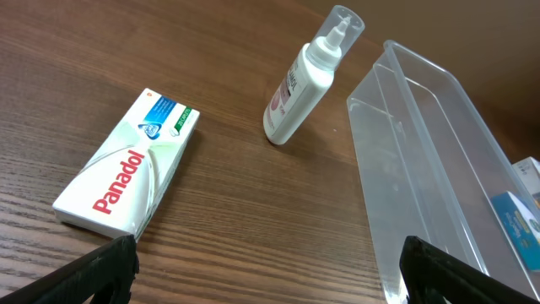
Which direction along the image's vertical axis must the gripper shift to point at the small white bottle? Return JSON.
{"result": "up"}

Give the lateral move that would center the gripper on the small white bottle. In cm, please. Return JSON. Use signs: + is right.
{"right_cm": 3.1}

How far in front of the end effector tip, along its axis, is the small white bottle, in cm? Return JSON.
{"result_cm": 16.7}

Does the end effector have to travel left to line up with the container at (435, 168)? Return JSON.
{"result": false}

